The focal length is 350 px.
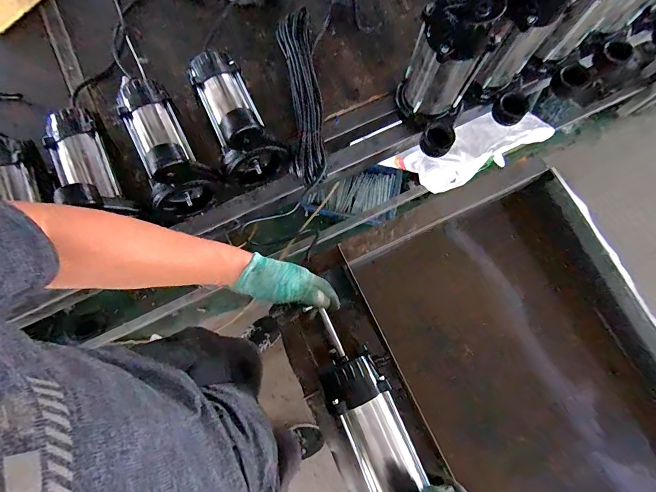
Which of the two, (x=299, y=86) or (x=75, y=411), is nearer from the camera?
(x=75, y=411)

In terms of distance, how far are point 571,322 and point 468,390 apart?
246 mm

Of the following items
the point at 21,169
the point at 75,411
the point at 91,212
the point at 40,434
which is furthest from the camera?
the point at 21,169

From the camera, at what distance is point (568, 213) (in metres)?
0.678

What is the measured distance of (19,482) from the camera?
0.588 ft

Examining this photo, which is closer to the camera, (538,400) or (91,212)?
(91,212)

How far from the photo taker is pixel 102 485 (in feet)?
0.734

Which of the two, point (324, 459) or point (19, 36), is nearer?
point (19, 36)

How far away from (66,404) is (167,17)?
812 millimetres

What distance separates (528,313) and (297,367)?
1.557 feet

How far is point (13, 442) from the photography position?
18.7 centimetres

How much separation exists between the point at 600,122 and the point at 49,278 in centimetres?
199.8

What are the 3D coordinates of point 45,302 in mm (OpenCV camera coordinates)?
(-479, 96, 576)

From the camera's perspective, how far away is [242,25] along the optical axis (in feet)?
2.487

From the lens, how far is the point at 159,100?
585 millimetres

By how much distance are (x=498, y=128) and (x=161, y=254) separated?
0.957m

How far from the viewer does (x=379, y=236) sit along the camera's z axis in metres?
0.644

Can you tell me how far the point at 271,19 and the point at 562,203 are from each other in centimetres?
71.1

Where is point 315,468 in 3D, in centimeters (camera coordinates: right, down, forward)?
(-4.6, 78.2, 124.6)

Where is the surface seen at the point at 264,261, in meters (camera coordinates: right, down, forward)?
(-0.088, 0.021, 0.482)

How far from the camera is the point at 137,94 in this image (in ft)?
1.900

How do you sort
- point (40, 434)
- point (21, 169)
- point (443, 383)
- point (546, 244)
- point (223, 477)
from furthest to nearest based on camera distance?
point (443, 383)
point (546, 244)
point (21, 169)
point (223, 477)
point (40, 434)

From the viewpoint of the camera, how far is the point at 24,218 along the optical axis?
0.319 meters
